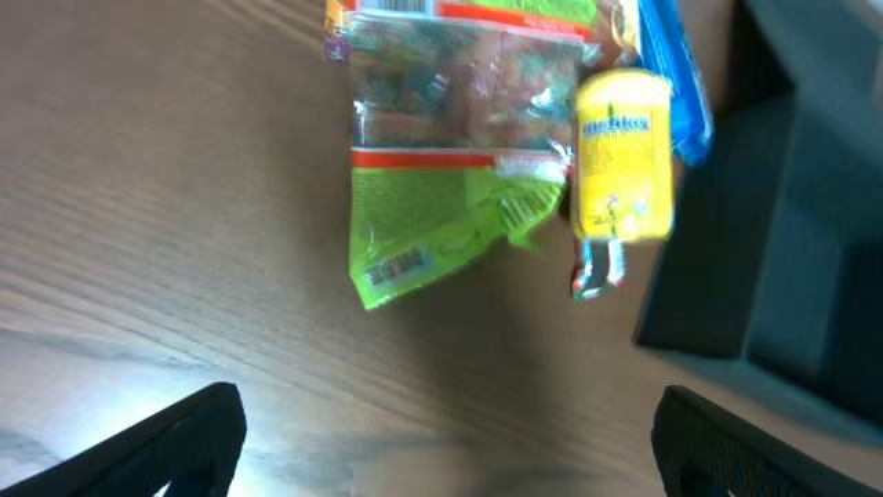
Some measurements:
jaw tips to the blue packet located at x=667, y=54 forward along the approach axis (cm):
25.9
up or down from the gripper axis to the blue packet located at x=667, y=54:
up
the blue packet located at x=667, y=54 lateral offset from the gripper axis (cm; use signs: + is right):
+15.1
